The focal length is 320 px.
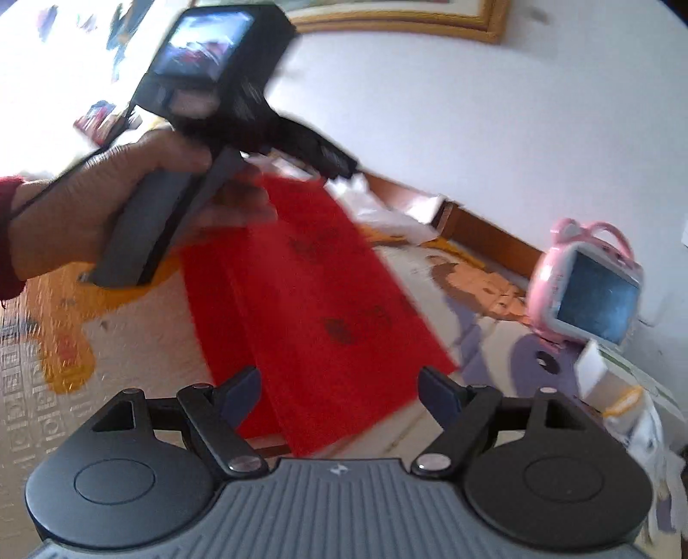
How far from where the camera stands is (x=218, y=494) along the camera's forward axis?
4.7 centimetres

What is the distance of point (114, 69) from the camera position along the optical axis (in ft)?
6.82

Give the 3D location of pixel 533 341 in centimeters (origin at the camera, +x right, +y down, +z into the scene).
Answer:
(28.5, 7.2, 40.4)

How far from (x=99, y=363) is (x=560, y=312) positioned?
55.9 centimetres

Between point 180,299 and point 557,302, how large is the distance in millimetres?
497

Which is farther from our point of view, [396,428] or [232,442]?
[396,428]

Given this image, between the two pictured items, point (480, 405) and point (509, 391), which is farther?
point (509, 391)

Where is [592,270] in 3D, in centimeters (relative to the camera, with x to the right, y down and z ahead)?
(40.6, -3.6, 39.4)

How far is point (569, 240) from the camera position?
15.49 inches

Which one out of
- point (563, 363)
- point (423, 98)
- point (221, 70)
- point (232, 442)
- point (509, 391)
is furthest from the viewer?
point (423, 98)

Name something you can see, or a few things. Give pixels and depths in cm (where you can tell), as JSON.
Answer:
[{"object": "pink toy TV-shaped clock", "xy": [589, 293], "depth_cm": 40.2}, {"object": "red shopping bag", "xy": [318, 310]}, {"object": "patterned tabletop", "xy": [65, 336]}]

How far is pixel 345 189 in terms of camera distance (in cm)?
62.8

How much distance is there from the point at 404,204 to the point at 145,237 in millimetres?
729

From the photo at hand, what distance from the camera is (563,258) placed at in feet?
1.29

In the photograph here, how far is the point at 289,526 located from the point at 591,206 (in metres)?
0.80

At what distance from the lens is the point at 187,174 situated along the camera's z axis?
0.15 m

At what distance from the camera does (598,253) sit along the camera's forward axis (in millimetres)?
386

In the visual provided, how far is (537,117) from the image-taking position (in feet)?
1.87
